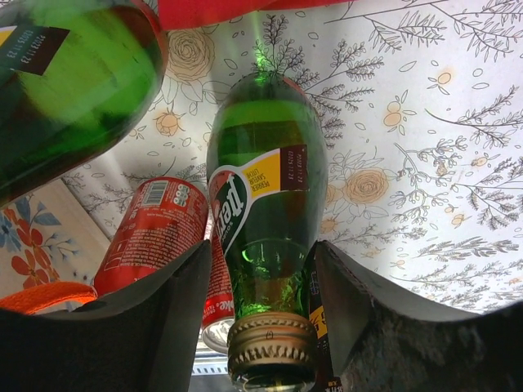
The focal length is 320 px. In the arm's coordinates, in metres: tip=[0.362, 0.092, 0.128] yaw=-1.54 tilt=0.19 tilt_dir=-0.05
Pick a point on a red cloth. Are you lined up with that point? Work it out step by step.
Red cloth: at (178, 14)
Where the gripper would land: (262, 239)
Gap right in the image ≈ -0.047 m
Gap up in the image ≈ 0.076 m
Image right, in the arm's axes = (cos(yaw), sin(yaw)) = (cos(-1.54), sin(-1.54)) = (0.031, -1.000)
Image up, in the arm's axes = (-sin(yaw), cos(yaw)) = (1.000, 0.031)
Move = gap right × image right + gap up × image up = -0.047 × (0.031, -1.000) + 0.076 × (1.000, 0.031) = (0.075, 0.049) m
Target = tip + move = (0.362, 0.092) + (0.075, 0.049) = (0.437, 0.141) m
Length of the move = √(0.075² + 0.049²) = 0.090 m
Lined up (within 0.02 m)? 0.090 ≥ 0.02, so no
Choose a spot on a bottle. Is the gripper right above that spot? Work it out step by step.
Bottle: at (267, 151)
Where the gripper would land: (262, 239)
Gap right in the image ≈ 0.003 m
Gap up in the image ≈ 0.032 m
Image right, in the arm's axes = (cos(yaw), sin(yaw)) = (cos(-1.54), sin(-1.54)) = (0.031, -1.000)
Image up, in the arm's axes = (-sin(yaw), cos(yaw)) = (1.000, 0.031)
Move = gap right × image right + gap up × image up = 0.003 × (0.031, -1.000) + 0.032 × (1.000, 0.031) = (0.032, -0.002) m
Target = tip + move = (0.362, 0.092) + (0.032, -0.002) = (0.394, 0.090) m
Length of the move = √(0.032² + (-0.002)²) = 0.032 m
Lined up (within 0.02 m)? 0.032 ≥ 0.02, so no
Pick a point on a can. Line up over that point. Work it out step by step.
Can: at (164, 220)
Where the gripper would land: (262, 239)
Gap right in the image ≈ -0.070 m
Gap up in the image ≈ -0.047 m (measured parallel to the ground, though from here the point appears above the landing spot)
Image right, in the arm's axes = (cos(yaw), sin(yaw)) = (cos(-1.54), sin(-1.54)) = (0.031, -1.000)
Image up, in the arm's axes = (-sin(yaw), cos(yaw)) = (1.000, 0.031)
Move = gap right × image right + gap up × image up = -0.070 × (0.031, -1.000) + (-0.047) × (1.000, 0.031) = (-0.049, 0.069) m
Target = tip + move = (0.362, 0.092) + (-0.049, 0.069) = (0.313, 0.161) m
Length of the move = √((-0.049)² + 0.069²) = 0.085 m
Lined up before the move (within 0.02 m)? 0.085 ≥ 0.02, so no
